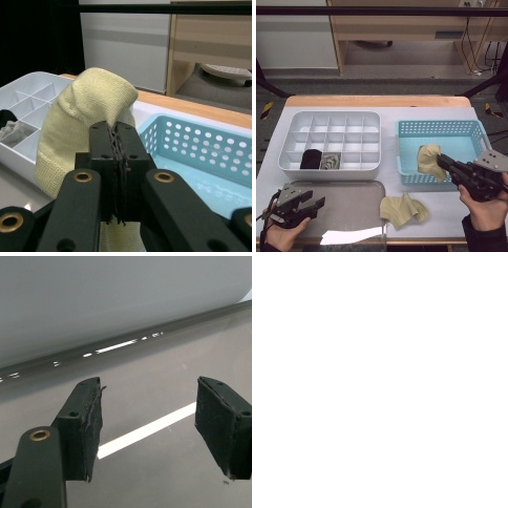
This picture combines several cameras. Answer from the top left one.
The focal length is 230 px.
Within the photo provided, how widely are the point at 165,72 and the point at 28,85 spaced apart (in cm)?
122.0

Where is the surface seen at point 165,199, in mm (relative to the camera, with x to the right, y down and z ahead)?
(10, 19, 63)

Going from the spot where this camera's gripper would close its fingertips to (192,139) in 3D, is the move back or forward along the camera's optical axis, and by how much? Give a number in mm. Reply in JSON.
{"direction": "forward", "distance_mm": 266}

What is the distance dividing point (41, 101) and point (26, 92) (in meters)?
0.10

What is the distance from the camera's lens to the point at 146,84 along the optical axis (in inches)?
69.49

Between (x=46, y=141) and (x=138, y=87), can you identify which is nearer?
(x=46, y=141)

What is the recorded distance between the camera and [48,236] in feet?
0.15

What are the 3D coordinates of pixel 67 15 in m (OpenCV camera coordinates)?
(-0.388, -0.739, 1.474)

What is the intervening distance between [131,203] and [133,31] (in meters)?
1.62

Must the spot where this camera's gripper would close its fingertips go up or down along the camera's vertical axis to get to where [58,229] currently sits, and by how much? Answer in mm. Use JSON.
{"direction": "down", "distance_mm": 16}

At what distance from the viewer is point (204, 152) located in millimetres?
381

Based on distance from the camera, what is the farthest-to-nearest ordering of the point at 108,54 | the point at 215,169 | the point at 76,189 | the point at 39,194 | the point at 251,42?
the point at 108,54 > the point at 251,42 > the point at 215,169 > the point at 39,194 > the point at 76,189

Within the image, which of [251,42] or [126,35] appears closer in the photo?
[251,42]

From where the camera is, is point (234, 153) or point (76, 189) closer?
point (76, 189)

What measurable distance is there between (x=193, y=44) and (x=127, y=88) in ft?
4.86

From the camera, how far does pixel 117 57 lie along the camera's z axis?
1.73 m

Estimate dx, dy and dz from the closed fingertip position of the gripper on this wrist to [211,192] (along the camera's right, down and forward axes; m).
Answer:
(0.133, 0.092, 0.246)

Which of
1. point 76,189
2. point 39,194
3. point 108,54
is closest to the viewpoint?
point 76,189

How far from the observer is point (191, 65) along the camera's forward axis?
2.00m

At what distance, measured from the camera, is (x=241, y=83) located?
6.268 feet

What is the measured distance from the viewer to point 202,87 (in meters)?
1.88

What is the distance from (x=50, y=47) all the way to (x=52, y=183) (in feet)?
5.09

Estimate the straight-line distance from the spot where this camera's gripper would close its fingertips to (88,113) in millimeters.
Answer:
18

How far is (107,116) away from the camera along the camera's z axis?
0.12 m

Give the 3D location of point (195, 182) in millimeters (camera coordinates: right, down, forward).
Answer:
(106, 87, 375)

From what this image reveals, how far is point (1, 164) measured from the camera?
406 millimetres

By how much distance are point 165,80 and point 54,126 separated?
1.60 m
